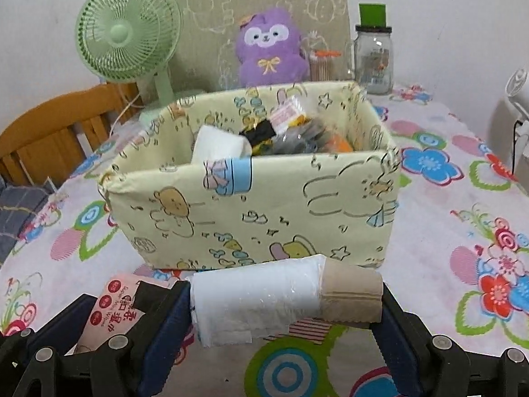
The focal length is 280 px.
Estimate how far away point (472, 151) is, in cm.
30.8
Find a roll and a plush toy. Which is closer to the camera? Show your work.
Roll: at (282, 302), depth ≈ 10.5 cm
Plush toy: at (271, 48), depth ≈ 47.1 cm
Compare the depths: 10.5 < 47.1
Closer to the camera: roll
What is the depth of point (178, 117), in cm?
26.6
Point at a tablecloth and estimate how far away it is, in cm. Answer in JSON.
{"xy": [485, 239], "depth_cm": 20.1}
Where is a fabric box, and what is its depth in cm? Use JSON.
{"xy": [255, 211], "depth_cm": 16.3}
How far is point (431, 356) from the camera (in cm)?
6.6
